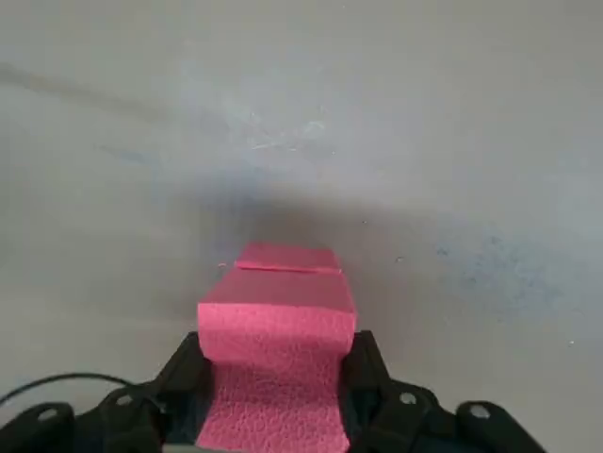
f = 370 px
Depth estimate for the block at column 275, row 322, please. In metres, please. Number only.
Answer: 0.122
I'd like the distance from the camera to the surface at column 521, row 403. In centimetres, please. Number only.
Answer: 28.5
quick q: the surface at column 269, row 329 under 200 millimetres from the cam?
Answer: yes
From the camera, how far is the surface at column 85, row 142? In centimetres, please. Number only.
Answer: 24.9
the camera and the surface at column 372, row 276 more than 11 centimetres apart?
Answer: yes
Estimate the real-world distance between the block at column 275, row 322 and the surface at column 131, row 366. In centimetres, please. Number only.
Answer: 20.8
